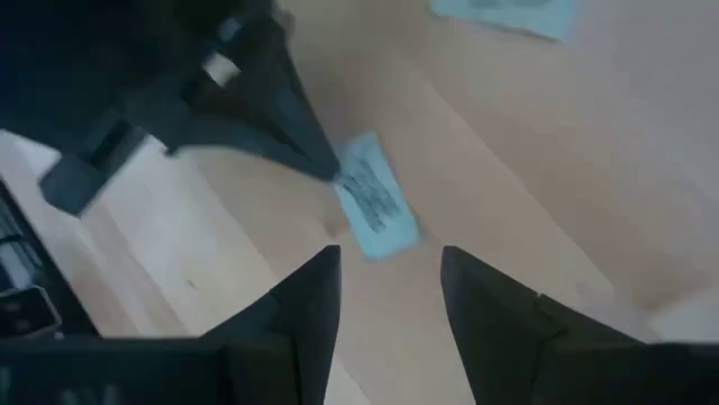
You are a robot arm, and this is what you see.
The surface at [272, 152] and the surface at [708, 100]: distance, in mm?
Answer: About 171 mm.
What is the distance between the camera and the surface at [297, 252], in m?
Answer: Close to 0.205 m.
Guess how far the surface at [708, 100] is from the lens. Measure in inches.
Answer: It's about 5.2 in away.
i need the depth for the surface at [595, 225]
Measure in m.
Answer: It's 0.148 m away.
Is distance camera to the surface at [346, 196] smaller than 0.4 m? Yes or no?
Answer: yes
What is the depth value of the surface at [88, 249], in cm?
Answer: Maybe 28.0 cm.
